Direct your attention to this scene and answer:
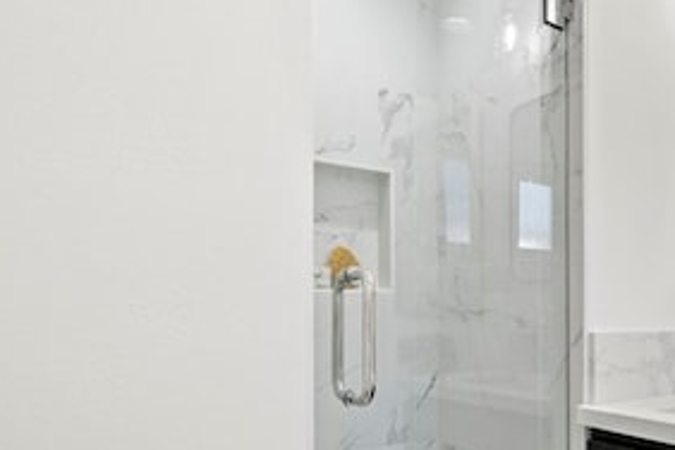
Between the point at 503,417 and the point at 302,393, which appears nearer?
the point at 302,393

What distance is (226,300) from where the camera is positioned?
0.95m

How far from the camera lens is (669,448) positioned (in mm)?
1016

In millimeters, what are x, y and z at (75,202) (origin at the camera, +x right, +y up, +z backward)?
(-312, 19, -906)

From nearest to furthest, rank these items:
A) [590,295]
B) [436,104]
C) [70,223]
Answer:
[70,223]
[590,295]
[436,104]

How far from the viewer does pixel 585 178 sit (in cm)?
137

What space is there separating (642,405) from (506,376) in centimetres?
37

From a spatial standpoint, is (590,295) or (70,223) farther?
(590,295)

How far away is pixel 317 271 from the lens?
141cm

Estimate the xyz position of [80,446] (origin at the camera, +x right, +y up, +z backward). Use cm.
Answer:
(-31, -29, -87)

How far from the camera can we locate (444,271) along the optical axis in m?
1.56

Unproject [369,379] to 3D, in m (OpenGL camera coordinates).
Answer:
(0.08, -0.36, -1.45)

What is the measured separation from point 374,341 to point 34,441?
744 millimetres

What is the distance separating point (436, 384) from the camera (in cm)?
154

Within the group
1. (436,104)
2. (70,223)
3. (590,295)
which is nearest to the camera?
(70,223)

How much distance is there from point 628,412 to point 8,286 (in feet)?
3.39

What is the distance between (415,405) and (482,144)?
0.69 meters

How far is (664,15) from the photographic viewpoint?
151cm

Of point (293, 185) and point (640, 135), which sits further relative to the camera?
point (640, 135)

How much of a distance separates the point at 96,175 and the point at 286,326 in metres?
0.31

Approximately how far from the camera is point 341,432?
1.44 meters

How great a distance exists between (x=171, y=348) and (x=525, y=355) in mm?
912

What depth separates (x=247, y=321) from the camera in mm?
954
